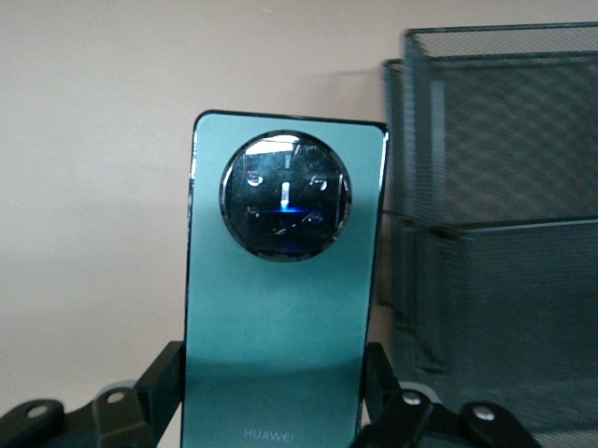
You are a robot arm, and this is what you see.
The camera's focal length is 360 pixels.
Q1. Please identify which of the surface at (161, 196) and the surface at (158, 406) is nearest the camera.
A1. The surface at (158, 406)

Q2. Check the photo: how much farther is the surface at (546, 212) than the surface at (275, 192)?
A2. 0.22 m

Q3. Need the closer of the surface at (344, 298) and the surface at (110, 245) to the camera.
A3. The surface at (344, 298)

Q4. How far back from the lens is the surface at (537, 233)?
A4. 0.34 m

